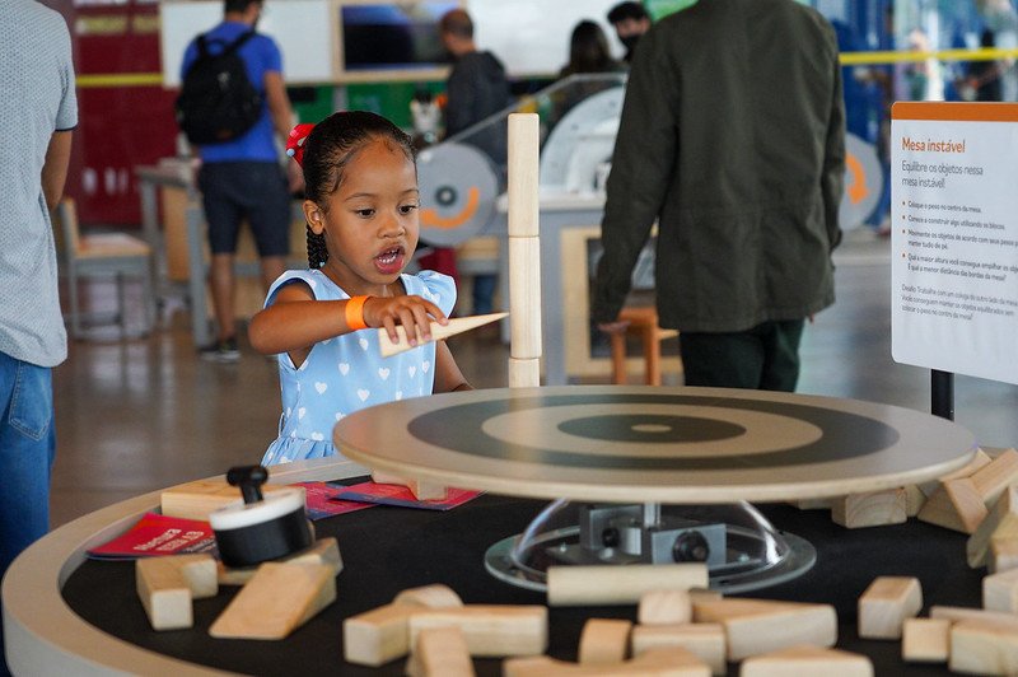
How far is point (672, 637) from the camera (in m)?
2.338
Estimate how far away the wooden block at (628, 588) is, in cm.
247.8
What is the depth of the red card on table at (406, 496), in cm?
288.0
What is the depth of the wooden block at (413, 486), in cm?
285.7
